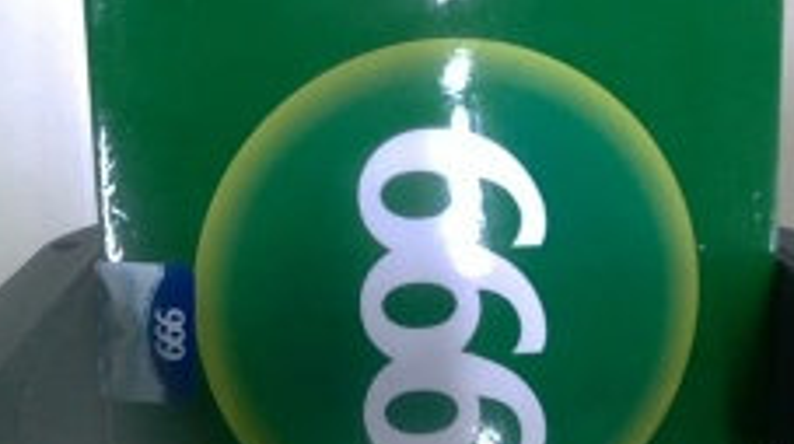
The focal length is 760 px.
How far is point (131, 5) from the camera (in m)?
0.07
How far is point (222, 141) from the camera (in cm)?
7.6
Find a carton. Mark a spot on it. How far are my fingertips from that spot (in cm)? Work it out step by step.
Where the fingertips would meet: pixel (422, 260), depth ≈ 11.2 cm
Carton: pixel (428, 61), depth ≈ 7.4 cm
Forward = object depth - fingertip depth = 7.4 - 11.2 = -3.8 cm
Right of the fingertips ≈ -0.2 cm
Down from the fingertips ≈ -2.2 cm
Distance = sqrt(forward^2 + right^2 + down^2) = sqrt((-3.8)^2 + (-0.2)^2 + (-2.2)^2) = 4.4 cm
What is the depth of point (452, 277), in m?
0.08
